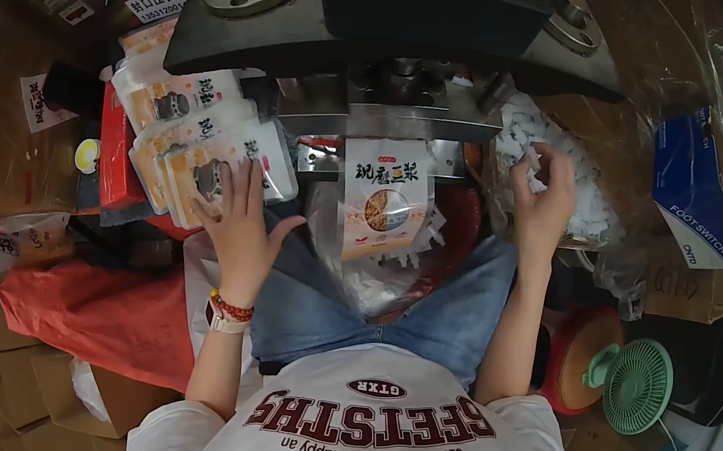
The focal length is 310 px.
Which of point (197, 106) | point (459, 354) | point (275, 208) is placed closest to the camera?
point (197, 106)

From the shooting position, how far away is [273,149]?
1.227ft

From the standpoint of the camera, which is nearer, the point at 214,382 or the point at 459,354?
the point at 214,382

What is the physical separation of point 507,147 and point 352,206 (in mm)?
216

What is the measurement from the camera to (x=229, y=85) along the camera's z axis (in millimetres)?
356

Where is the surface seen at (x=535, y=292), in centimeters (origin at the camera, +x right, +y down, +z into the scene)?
(19.3, 6.9, 29.0)

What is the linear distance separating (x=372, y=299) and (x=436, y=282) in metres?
0.14

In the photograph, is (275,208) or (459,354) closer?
(459,354)

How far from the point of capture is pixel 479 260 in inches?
21.62

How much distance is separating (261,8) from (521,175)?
0.904 ft

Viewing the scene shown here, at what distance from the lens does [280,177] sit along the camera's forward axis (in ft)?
1.24

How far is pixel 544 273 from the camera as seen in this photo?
0.28m

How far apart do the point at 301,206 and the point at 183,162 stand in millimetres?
285

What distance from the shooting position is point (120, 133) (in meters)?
0.33

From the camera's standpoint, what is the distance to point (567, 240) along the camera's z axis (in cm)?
32.6

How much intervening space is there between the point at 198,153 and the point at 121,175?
121 millimetres

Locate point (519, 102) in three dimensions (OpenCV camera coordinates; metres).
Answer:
(0.214, -0.163, 0.344)

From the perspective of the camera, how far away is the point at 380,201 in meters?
0.34

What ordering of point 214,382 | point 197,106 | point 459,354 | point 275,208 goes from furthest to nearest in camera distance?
point 275,208 > point 459,354 > point 197,106 > point 214,382

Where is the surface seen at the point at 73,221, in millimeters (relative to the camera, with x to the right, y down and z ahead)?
(-989, -34, 708)

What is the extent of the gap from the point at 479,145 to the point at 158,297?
32.48 inches

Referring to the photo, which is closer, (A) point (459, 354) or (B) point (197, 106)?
(B) point (197, 106)

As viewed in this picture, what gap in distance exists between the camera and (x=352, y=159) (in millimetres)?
341
